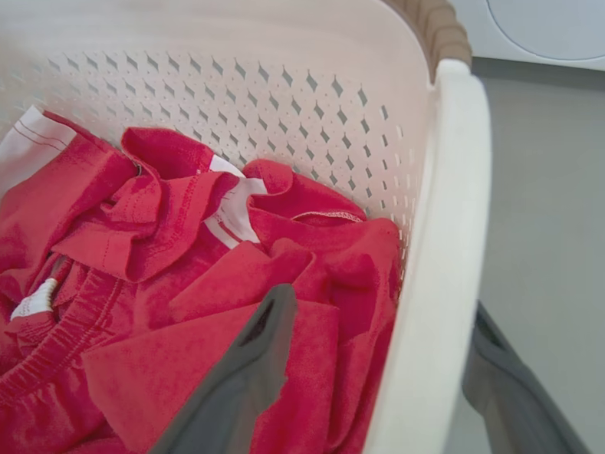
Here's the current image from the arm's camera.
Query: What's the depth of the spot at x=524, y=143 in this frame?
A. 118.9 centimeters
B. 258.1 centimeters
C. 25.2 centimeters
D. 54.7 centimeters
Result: C
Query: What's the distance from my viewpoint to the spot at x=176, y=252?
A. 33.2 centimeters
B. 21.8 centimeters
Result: B
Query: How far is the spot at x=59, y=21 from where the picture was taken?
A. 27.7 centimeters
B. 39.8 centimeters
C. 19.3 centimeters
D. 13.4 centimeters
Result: C
